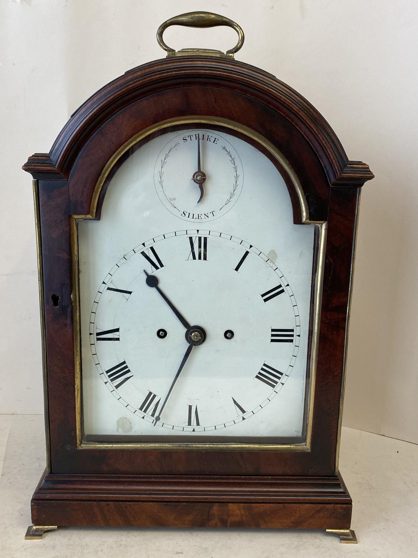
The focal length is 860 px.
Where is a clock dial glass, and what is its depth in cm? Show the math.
Position in the image: (195, 298)
Edge pixels: (195, 441), (198, 124)
Apparent size = sqrt((198 - 195)**2 + (441 - 124)**2) = 317 px
Real size ~ 27.9 cm
Distance from the camera = focal length * real size / apparent size = 860 * 27.9 / 317 = 75.7 cm
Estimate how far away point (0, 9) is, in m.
0.910
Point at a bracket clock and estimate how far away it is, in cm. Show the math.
Position in the image: (195, 301)
Edge pixels: (191, 524), (203, 12)
Apparent size = sqrt((203 - 191)**2 + (524 - 12)**2) = 512 px
Real size ~ 44.9 cm
Distance from the camera = focal length * real size / apparent size = 860 * 44.9 / 512 = 75.4 cm
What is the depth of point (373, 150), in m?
0.928
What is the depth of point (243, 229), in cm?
74.3
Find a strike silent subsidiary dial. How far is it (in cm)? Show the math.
Position in the image: (198, 176)
Edge pixels: (195, 130), (201, 221)
Apparent size = sqrt((201 - 195)**2 + (221 - 130)**2) = 91 px
Real size ~ 7.9 cm
Distance from the camera = focal length * real size / apparent size = 860 * 7.9 / 91 = 74.7 cm
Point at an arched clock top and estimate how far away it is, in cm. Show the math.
Position in the image: (204, 81)
Edge pixels: (75, 111), (326, 122)
Apparent size = sqrt((326 - 75)**2 + (122 - 111)**2) = 251 px
Real size ~ 20.6 cm
Distance from the camera = focal length * real size / apparent size = 860 * 20.6 / 251 = 70.6 cm
